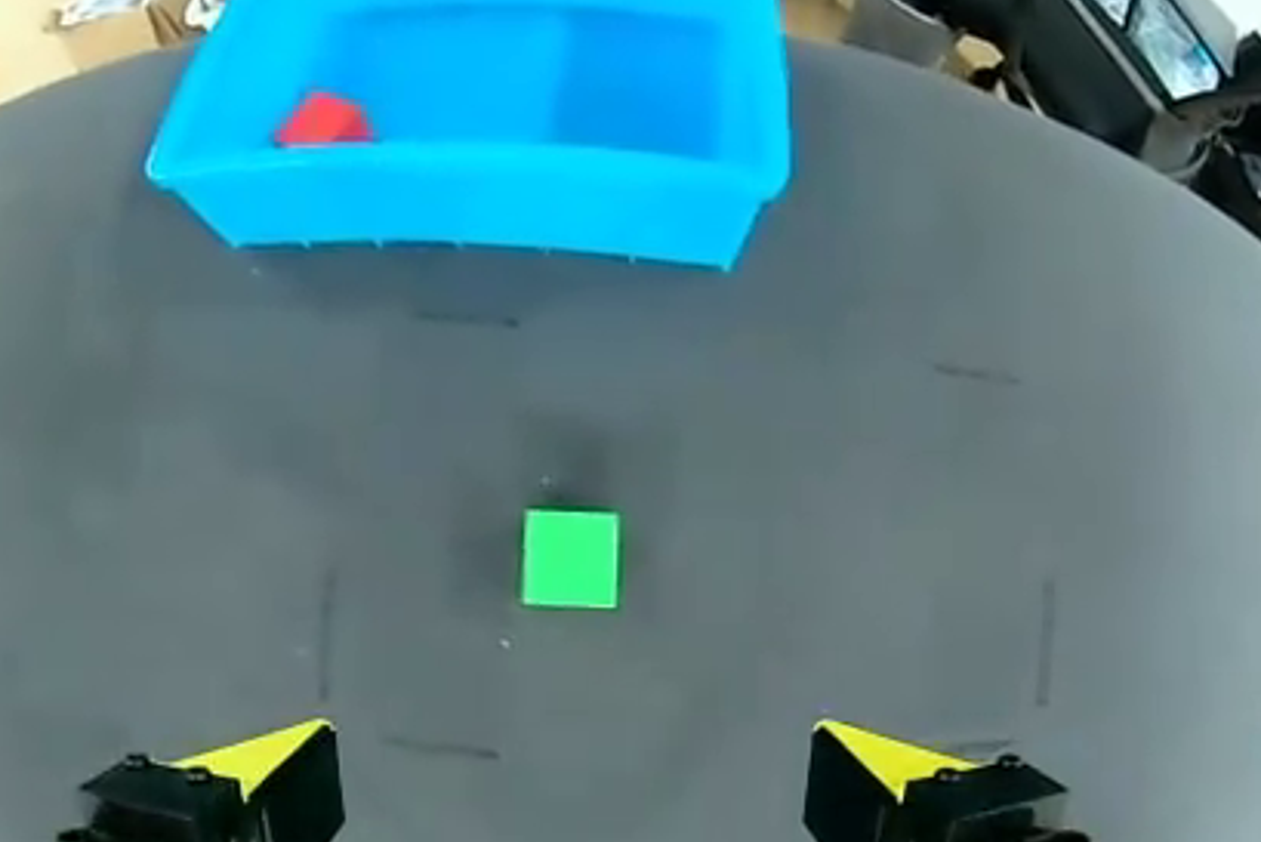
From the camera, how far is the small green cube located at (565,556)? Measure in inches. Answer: 7.8in.
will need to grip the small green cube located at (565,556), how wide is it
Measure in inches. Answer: 1.2in.
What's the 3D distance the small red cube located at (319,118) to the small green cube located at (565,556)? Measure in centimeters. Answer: 20.2cm.
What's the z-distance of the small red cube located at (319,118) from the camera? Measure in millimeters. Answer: 213mm.
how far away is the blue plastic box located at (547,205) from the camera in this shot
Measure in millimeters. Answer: 206mm.
